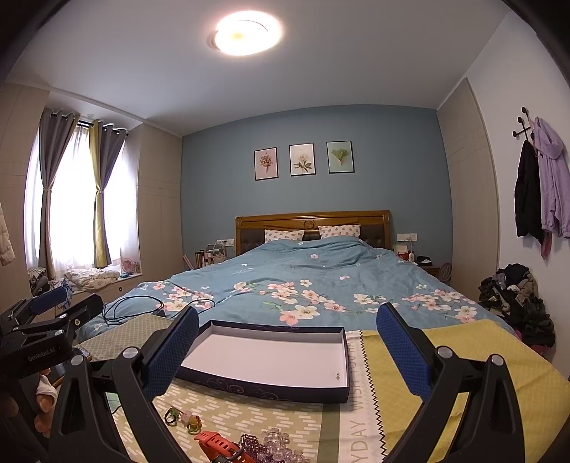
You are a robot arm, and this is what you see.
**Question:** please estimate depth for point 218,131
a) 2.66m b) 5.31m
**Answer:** a)

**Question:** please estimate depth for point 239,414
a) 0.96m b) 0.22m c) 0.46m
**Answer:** b)

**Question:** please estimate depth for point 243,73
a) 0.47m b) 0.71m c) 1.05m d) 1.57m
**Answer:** d)

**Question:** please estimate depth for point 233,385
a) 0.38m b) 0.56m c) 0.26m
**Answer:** c)

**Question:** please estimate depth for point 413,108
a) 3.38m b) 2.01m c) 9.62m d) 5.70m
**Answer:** b)

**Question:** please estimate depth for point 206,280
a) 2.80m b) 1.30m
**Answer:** b)

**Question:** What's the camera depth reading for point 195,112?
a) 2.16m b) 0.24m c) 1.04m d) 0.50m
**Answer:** a)

